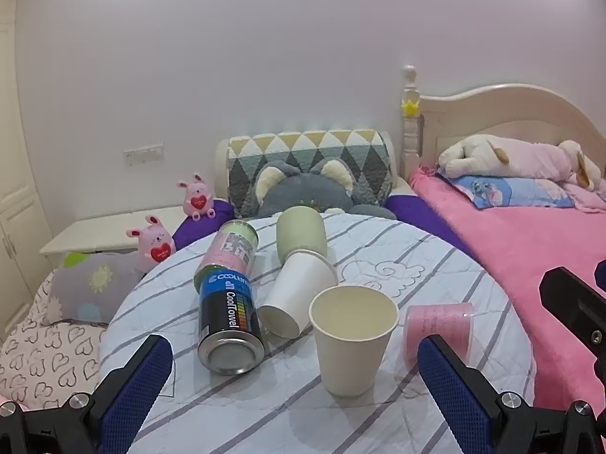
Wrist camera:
Input: will need to grip the white paper cup at (354,320), how wide is it
Answer in cm.
Output: 5.5cm
Input: Distance, the white paper cup at (354,320) to the green cup at (300,228)? Answer in cm.
Output: 19.2cm
Input: Which of the pink cup at (448,320) and the green cup at (300,228) is the camera farther from?
Output: the green cup
Input: Give the depth of the white paper cup at (354,320) relative to the camera. Answer in cm.
Output: 25.9cm
